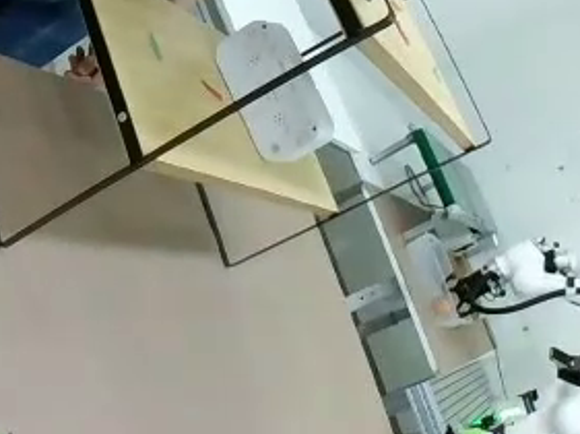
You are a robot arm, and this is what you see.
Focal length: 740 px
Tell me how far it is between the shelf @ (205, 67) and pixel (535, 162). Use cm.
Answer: ~348.7 centimetres
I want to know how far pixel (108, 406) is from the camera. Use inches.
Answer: ~25.0 inches
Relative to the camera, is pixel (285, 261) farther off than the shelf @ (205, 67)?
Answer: Yes
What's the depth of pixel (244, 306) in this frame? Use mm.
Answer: ~953 millimetres
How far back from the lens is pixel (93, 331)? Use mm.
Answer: ~660 millimetres
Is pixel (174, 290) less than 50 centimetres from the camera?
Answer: No
